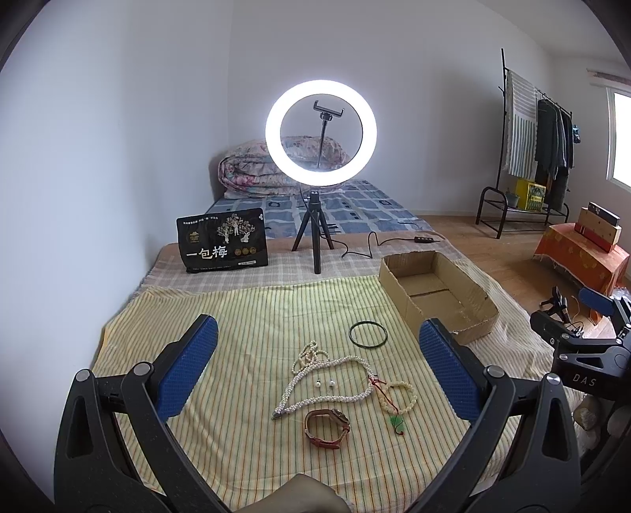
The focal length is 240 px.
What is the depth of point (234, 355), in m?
0.365
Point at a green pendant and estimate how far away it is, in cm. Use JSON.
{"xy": [397, 422], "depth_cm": 25.8}
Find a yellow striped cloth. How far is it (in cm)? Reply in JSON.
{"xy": [252, 316], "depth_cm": 45.6}
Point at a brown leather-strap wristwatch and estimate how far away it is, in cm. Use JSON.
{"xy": [327, 428], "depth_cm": 25.9}
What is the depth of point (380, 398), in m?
0.297
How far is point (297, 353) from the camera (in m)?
0.381
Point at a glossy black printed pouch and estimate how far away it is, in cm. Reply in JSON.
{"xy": [223, 242], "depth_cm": 59.1}
